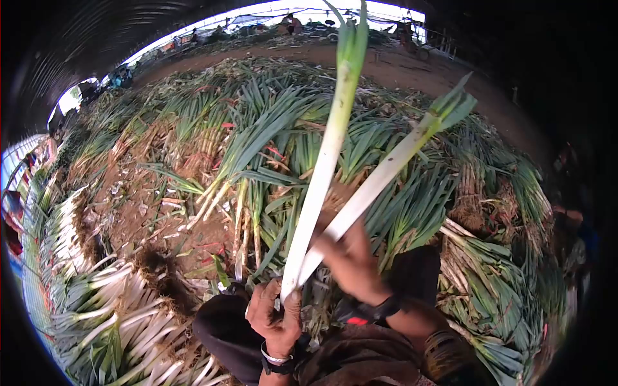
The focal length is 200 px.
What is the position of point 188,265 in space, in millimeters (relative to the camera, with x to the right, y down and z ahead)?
(-637, 424, 889)

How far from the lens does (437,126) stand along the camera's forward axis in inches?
8.75

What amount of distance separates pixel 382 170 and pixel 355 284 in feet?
0.442

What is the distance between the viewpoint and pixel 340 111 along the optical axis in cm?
17.7

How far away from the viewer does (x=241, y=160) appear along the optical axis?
0.897 meters

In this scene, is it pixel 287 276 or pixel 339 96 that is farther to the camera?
pixel 287 276

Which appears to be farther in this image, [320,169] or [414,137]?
[414,137]

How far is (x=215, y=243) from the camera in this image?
38.52 inches

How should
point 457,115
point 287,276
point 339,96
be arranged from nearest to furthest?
1. point 339,96
2. point 287,276
3. point 457,115

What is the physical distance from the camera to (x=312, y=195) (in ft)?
0.636

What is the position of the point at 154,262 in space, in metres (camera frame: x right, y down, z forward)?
(-0.888, 0.443, 0.858)

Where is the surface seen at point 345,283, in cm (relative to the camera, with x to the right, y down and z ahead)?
(4.6, 10.9, 20.5)

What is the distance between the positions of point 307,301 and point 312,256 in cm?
56.5

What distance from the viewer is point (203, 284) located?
2.691ft

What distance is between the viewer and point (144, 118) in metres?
2.090

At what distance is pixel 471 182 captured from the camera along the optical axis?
99.5 centimetres

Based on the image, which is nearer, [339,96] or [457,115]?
[339,96]

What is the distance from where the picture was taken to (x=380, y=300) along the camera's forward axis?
8.20 inches

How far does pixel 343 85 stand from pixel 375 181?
11.0 cm

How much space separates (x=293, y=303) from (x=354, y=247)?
0.103 meters

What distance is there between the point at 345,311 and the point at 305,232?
14.0cm

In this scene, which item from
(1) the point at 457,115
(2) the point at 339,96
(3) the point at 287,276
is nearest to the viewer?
(2) the point at 339,96

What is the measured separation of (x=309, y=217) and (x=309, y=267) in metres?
0.068
